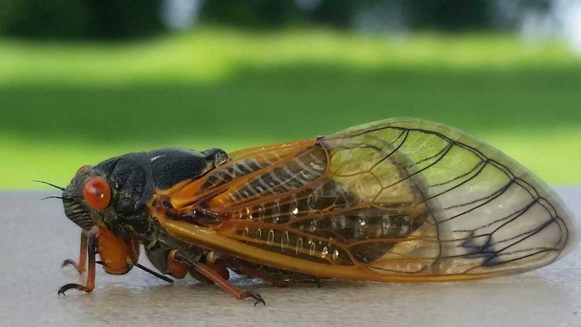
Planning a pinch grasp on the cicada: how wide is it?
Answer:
10 mm.
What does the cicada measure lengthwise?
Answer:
38 mm.
